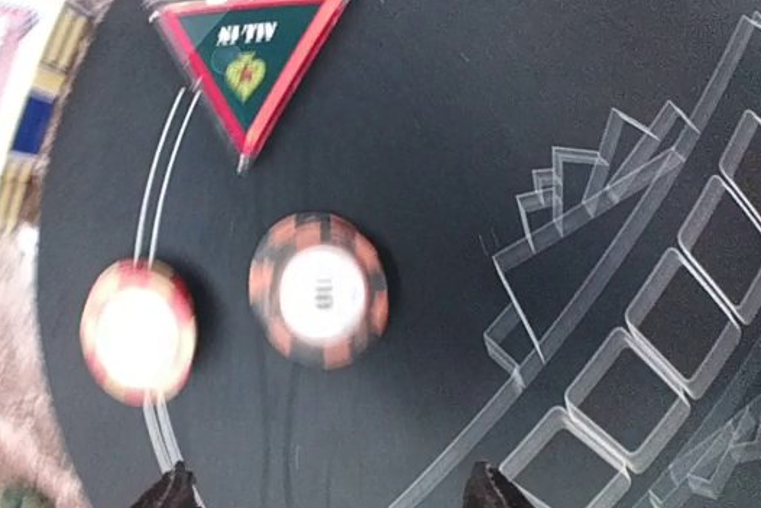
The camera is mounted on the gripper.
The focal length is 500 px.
(1) If the gripper slid straight sideways into the red-and-white chip at 138,335, which side of the red-and-white chip at 138,335, as the camera sees it, would not take the hit, left or right?
Solution: left
(2) Is the red-and-white chip at 138,335's pixel x-coordinate less than half the image width?
Solution: yes
